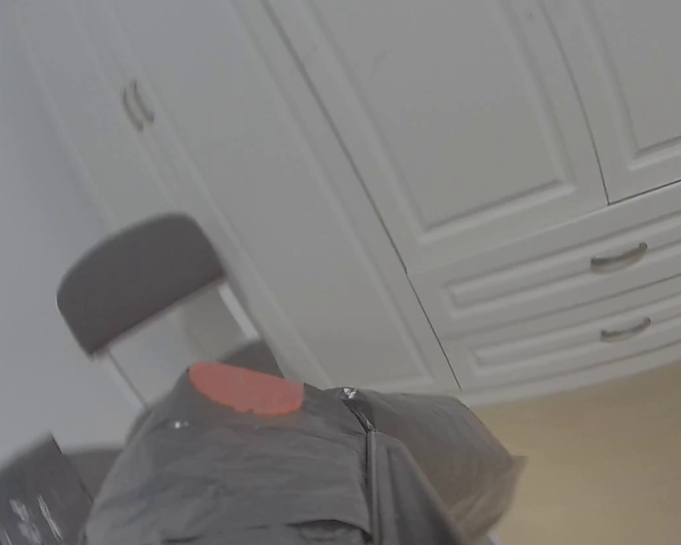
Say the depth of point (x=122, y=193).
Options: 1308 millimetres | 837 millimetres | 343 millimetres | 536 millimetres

837 millimetres

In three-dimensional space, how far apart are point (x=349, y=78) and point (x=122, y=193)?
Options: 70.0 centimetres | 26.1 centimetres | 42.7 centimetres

70.0 centimetres

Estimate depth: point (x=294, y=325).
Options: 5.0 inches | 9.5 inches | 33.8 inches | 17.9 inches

33.8 inches

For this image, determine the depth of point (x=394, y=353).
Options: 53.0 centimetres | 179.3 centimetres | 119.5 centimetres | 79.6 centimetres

79.6 centimetres

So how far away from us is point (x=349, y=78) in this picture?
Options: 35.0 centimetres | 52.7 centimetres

52.7 centimetres

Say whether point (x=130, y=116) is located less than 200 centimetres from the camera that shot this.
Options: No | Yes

Yes

